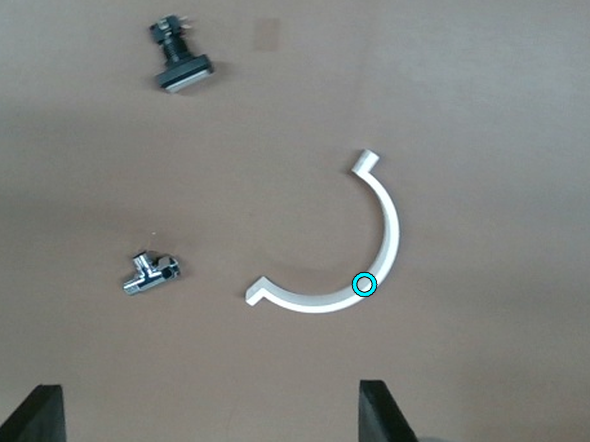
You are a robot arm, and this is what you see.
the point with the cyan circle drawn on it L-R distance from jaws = 13.2cm to the right.
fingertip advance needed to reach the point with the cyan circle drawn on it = 34.5cm.
